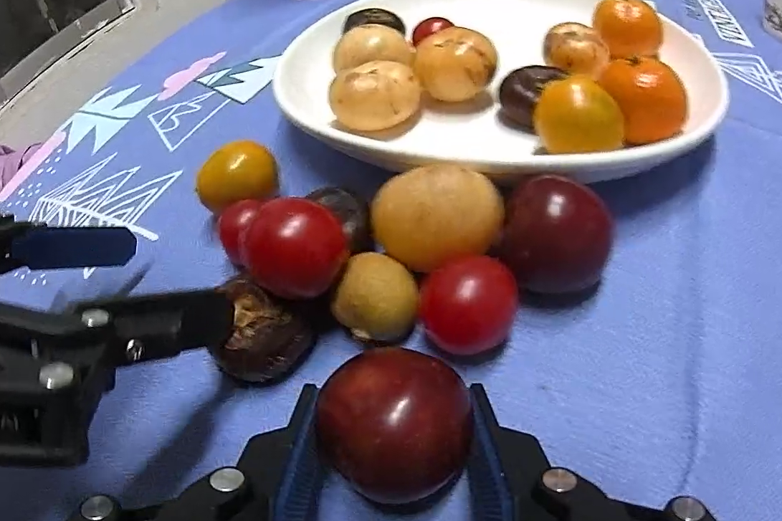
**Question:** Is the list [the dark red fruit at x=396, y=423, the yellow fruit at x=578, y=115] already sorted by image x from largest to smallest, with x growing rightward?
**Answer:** no

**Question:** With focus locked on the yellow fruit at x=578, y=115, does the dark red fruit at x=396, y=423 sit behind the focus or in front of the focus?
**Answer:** in front of the focus

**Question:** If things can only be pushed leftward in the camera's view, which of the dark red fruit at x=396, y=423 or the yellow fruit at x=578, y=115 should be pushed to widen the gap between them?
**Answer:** the dark red fruit

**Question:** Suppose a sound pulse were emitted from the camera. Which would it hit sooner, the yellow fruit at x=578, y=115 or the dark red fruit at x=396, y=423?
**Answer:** the dark red fruit

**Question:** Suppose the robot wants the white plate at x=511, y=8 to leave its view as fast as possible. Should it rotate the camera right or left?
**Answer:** left

